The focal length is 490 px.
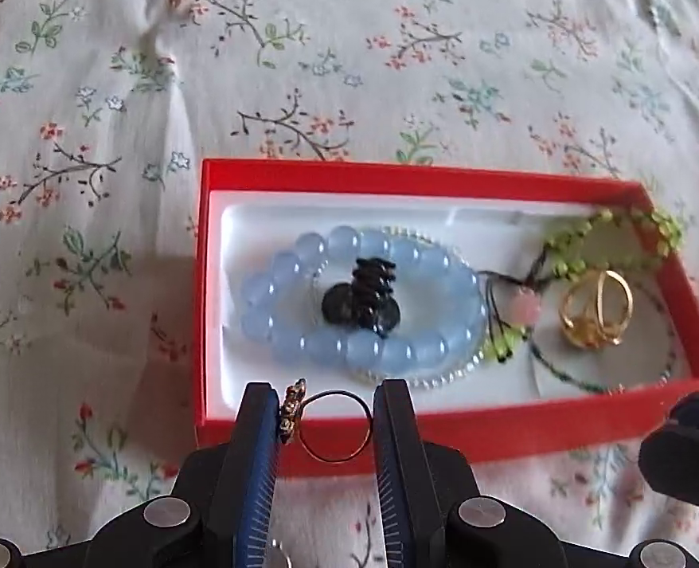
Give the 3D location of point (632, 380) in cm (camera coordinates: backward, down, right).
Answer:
(-19.2, 3.6, 10.2)

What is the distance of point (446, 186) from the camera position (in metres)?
0.211

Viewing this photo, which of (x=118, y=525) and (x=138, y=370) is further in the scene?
(x=138, y=370)

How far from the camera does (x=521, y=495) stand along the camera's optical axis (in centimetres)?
20.1

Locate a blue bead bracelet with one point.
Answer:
(412, 342)

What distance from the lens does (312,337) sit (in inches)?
6.92

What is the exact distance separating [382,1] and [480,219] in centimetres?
18.0

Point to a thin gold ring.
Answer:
(333, 425)

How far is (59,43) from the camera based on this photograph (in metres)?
0.274

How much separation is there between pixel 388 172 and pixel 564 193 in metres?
0.075

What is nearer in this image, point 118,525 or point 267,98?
point 118,525

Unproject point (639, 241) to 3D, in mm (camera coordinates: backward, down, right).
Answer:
(-217, -15, 119)

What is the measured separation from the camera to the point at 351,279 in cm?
18.8

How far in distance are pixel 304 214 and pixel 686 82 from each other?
327mm

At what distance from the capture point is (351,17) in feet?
1.023

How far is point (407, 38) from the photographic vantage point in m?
0.316

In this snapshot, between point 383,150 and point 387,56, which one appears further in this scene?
point 387,56

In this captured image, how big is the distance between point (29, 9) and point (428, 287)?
0.887 ft

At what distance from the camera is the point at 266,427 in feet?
0.344

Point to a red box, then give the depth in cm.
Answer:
(492, 425), 16.6 cm
